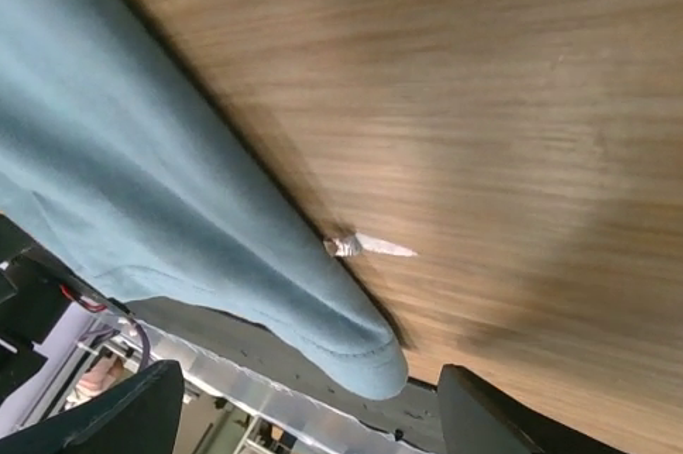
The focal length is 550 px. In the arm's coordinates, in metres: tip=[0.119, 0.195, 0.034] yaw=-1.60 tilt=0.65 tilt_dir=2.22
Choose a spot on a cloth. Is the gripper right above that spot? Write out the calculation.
Cloth: at (20, 71)
Going straight down, the gripper lands at: (331, 327)
Error right in the image ≈ -0.080 m
Error up in the image ≈ 0.052 m
Image right, in the arm's axes = (cos(yaw), sin(yaw)) = (cos(-1.60), sin(-1.60)) = (-0.029, -1.000)
Image up, in the arm's axes = (-sin(yaw), cos(yaw)) = (1.000, -0.029)
Move = error right × image right + error up × image up = -0.080 × (-0.029, -1.000) + 0.052 × (1.000, -0.029) = (0.054, 0.078) m
Goal = tip + move = (0.119, 0.195) + (0.054, 0.078) = (0.173, 0.273) m
Distance to move = √(0.054² + 0.078²) = 0.095 m
Lined up (within 0.02 m)? 0.095 ≥ 0.02, so no
